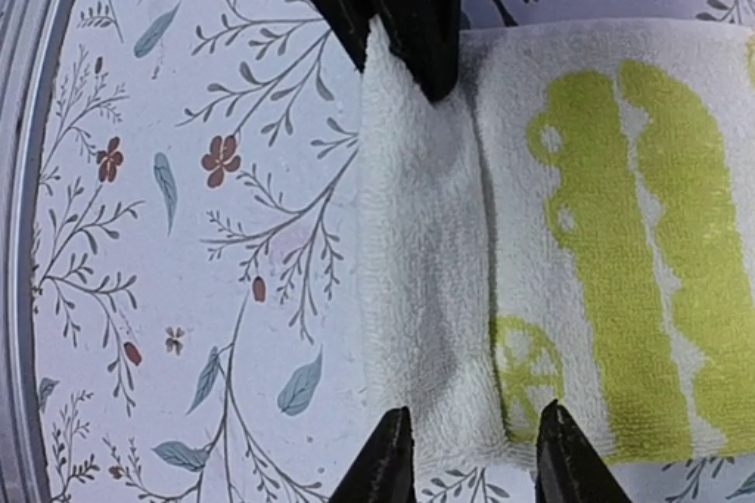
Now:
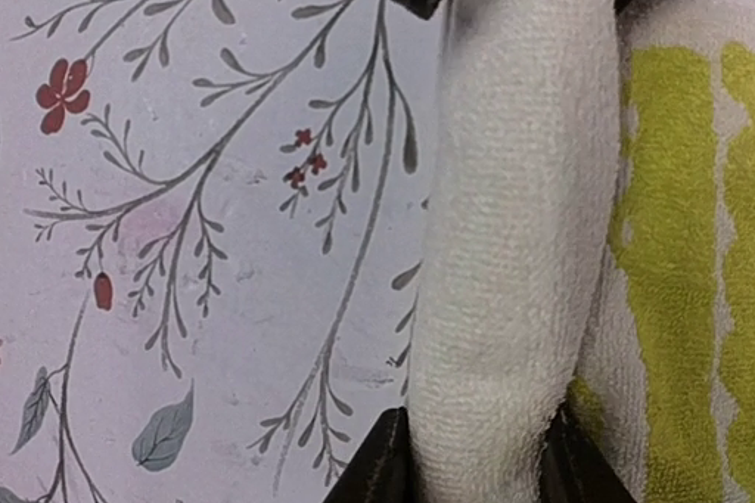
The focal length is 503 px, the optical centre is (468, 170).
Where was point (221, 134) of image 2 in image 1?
[333, 176]
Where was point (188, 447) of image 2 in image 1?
[317, 395]
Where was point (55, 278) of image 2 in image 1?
[224, 283]
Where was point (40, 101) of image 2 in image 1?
[205, 165]
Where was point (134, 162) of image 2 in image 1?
[276, 201]
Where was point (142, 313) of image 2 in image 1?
[286, 301]
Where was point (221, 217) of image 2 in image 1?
[338, 231]
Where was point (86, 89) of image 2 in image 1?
[237, 154]
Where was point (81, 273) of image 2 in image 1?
[243, 278]
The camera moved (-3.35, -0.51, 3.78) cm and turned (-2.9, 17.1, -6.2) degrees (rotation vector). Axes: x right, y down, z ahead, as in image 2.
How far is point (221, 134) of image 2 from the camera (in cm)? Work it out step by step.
Match in image 1: (333, 176)
Lens distortion: too large to triangulate
Estimated depth ~ 9.9 cm
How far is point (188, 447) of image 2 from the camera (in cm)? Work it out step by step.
Match in image 1: (317, 395)
Lens distortion: too large to triangulate
Estimated depth ~ 8.9 cm
